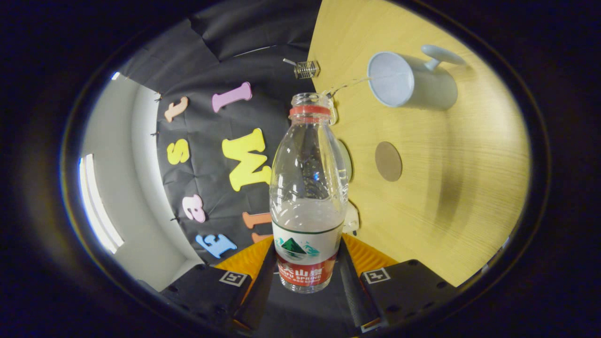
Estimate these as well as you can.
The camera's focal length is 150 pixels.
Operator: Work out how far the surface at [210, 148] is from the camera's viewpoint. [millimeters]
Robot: Estimated at 856 millimeters.
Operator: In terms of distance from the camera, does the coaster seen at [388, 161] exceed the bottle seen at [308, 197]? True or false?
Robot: True.
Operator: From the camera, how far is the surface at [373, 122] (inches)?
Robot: Approximately 14.3 inches.
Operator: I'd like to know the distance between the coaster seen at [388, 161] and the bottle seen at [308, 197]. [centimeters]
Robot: That's roughly 32.4 centimeters.
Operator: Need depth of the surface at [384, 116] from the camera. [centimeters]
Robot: 30.7 centimeters, roughly.
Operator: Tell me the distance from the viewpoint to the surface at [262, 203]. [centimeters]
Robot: Around 88.9 centimeters.
